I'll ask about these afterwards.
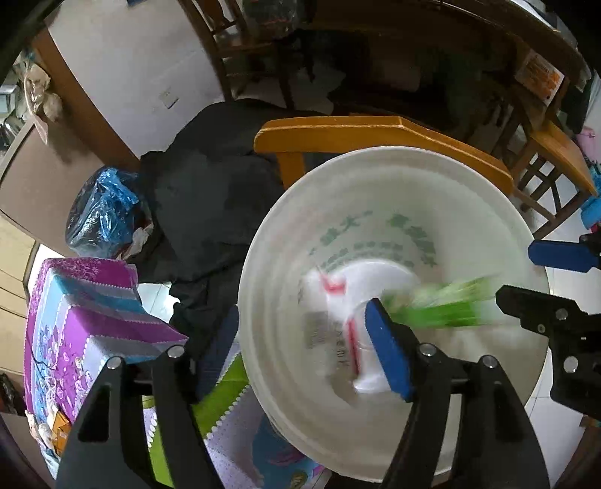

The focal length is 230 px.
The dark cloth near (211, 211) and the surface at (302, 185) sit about 542 millimetres from each other.
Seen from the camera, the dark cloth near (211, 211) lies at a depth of 630 millimetres.
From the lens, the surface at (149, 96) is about 680 millimetres away.
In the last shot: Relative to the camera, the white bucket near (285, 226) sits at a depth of 177 millimetres.
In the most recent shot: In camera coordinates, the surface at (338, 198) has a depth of 205 millimetres.
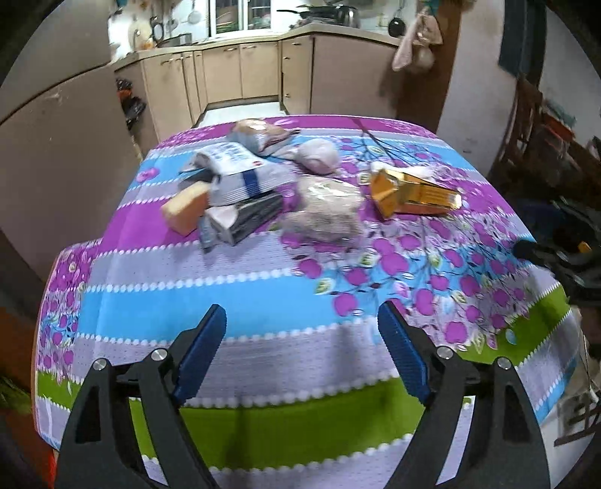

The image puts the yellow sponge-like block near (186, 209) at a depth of 184 millimetres.
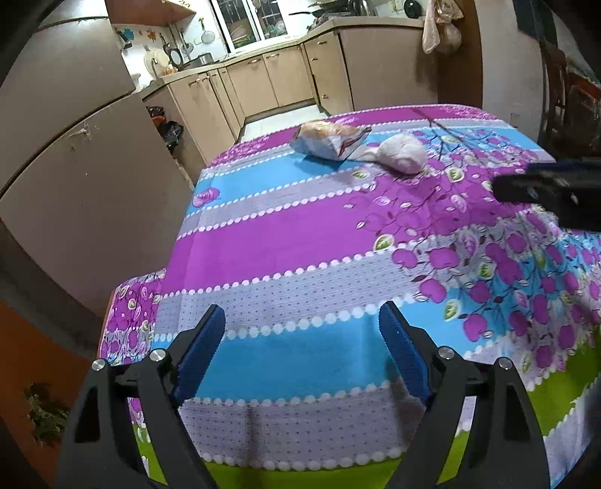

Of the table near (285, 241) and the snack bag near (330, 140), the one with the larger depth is the snack bag.
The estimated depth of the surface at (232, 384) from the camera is 127 millimetres.
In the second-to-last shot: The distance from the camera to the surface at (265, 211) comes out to 199 millimetres.
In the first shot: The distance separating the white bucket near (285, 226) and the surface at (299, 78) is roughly 1495 millimetres.
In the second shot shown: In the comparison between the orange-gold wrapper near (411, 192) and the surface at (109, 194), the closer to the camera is the orange-gold wrapper near (411, 192).
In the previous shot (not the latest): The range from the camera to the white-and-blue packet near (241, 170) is 192 millimetres.
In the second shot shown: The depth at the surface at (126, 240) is 191 millimetres.
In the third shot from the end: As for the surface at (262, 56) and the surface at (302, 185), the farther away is the surface at (262, 56).
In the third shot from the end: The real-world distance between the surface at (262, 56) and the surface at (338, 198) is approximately 1400 millimetres.
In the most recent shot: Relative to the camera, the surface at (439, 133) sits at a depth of 262 millimetres.
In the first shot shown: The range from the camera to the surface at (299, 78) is 1199 millimetres.
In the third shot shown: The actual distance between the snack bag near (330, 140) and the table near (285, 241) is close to 122 millimetres.
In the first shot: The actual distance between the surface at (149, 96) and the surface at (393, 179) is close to 1089 millimetres.
